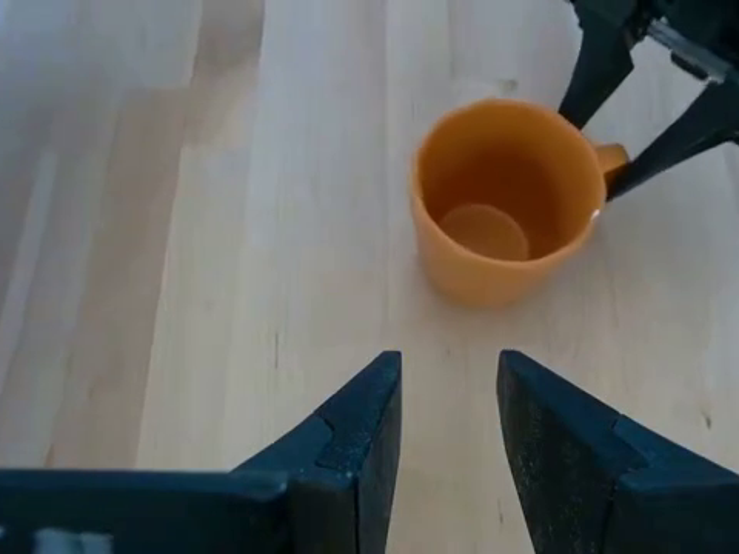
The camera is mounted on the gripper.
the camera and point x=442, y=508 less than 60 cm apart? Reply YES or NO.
YES.
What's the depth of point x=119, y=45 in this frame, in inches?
Roughly 14.9 in.
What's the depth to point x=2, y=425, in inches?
Roughly 11.4 in.
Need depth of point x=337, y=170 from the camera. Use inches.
Roughly 13.3 in.
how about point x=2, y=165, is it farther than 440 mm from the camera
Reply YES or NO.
NO.
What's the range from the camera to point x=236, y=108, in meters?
Roughly 0.356 m.
